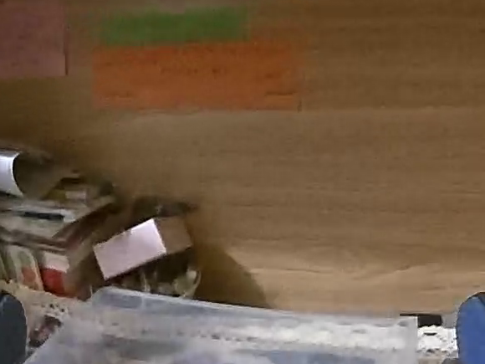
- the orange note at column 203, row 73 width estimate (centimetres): 6.2
